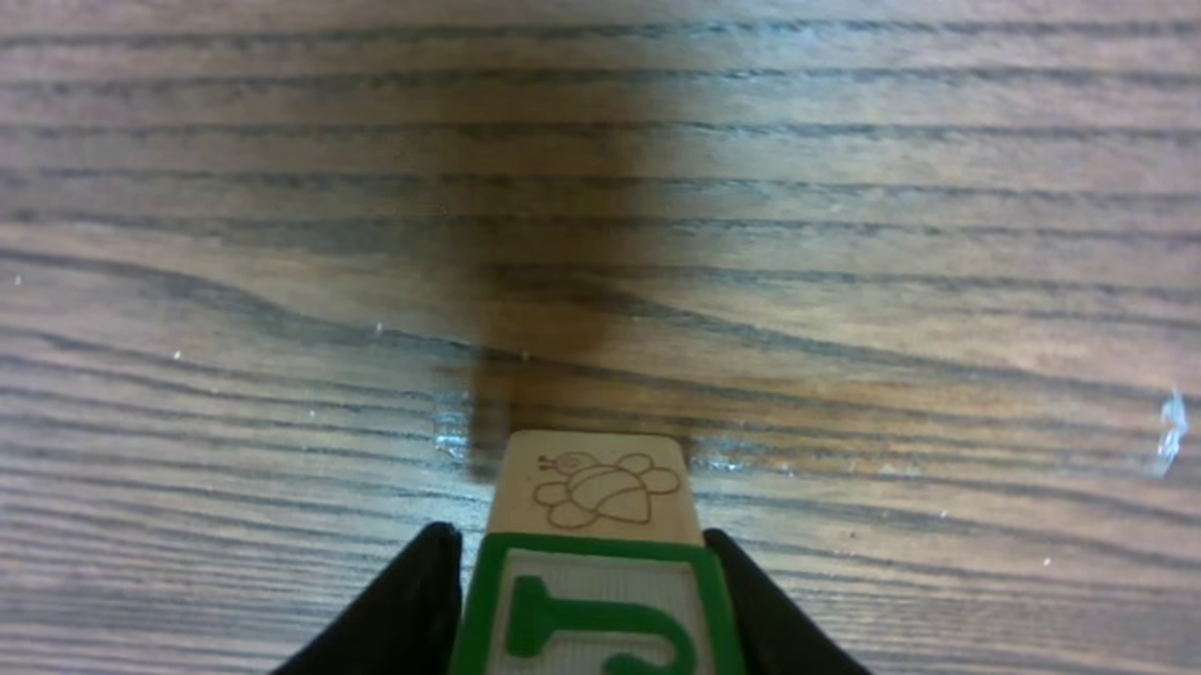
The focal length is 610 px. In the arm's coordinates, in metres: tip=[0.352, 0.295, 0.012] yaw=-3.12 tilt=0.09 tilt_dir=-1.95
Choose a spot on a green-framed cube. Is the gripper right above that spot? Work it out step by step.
Green-framed cube: at (592, 629)
Going straight down, the gripper lands at: (591, 495)
Error right in the picture ≈ -0.001 m
Error up in the picture ≈ 0.013 m (measured parallel to the ground, though from here the point appears below the landing spot)
Picture right, in the arm's axes = (cos(yaw), sin(yaw)) = (cos(-3.12), sin(-3.12)) = (-1.000, -0.022)
Picture up, in the arm's axes = (-sin(yaw), cos(yaw)) = (0.022, -1.000)
Move = error right × picture right + error up × picture up = -0.001 × (-1.000, -0.022) + 0.013 × (0.022, -1.000) = (0.001, -0.013) m
Goal = tip + move = (0.352, 0.295) + (0.001, -0.013) = (0.353, 0.282) m
Length of the move = √(0.001² + (-0.013)²) = 0.013 m
Lined up (within 0.02 m)? 0.013 < 0.02, so yes
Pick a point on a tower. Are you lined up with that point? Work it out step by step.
Tower: at (599, 482)
Going straight down, the gripper lands at: (591, 495)
Error right in the picture ≈ 0.001 m
Error up in the picture ≈ 0.013 m
Picture right, in the arm's axes = (cos(yaw), sin(yaw)) = (cos(-3.12), sin(-3.12)) = (-1.000, -0.022)
Picture up, in the arm's axes = (-sin(yaw), cos(yaw)) = (0.022, -1.000)
Move = error right × picture right + error up × picture up = 0.001 × (-1.000, -0.022) + 0.013 × (0.022, -1.000) = (-0.001, -0.013) m
Goal = tip + move = (0.352, 0.295) + (-0.001, -0.013) = (0.351, 0.282) m
Length of the move = √((-0.001)² + (-0.013)²) = 0.013 m
Lined up (within 0.02 m)? 0.013 < 0.02, so yes
